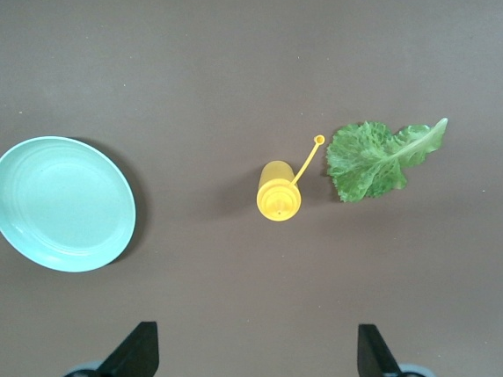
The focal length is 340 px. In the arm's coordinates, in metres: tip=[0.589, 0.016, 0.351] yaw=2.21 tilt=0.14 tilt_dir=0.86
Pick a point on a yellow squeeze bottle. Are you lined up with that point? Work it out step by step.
Yellow squeeze bottle: pixel (278, 199)
Going straight down, the gripper lands at: (265, 217)
Offset right in the image ≈ 0.013 m
Offset up in the image ≈ 0.019 m
Image right, in the arm's axes = (cos(yaw), sin(yaw)) = (cos(2.21), sin(2.21)) = (-0.597, 0.803)
Image up, in the arm's axes = (-sin(yaw), cos(yaw)) = (-0.803, -0.597)
Move = offset right × image right + offset up × image up = 0.013 × (-0.597, 0.803) + 0.019 × (-0.803, -0.597) = (-0.023, -0.001) m
New position = tip + move = (0.589, 0.016) + (-0.023, -0.001) = (0.566, 0.015) m
Distance to move = √((-0.023)² + (-0.001)²) = 0.023 m
Lined up (within 0.02 m)? 0.023 ≥ 0.02, so no
